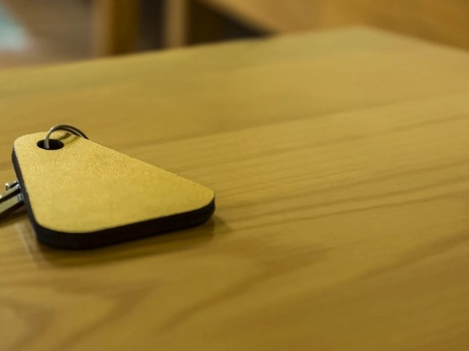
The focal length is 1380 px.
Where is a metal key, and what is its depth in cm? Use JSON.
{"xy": [0, 206], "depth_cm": 45.4}
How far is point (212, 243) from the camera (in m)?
0.444
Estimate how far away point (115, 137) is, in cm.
53.2
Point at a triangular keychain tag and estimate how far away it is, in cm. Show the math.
Pixel: (100, 193)
Edges: (16, 174), (210, 215)
Size in the image = √((210 - 16)² + (215 - 174)²) = 198 px
Physical size ≈ 6.5 cm
Distance from the camera = focal length · physical size / size in the image = 1380 · 6.5 / 198 = 45.3 cm
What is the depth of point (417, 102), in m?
0.584
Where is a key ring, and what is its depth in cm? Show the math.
Pixel: (66, 130)
Edges: (43, 139), (79, 129)
Size in the image = √((79 - 43)² + (139 - 129)²) = 37 px
Physical size ≈ 1.4 cm
Distance from the camera = focal length · physical size / size in the image = 1380 · 1.4 / 37 = 52.2 cm
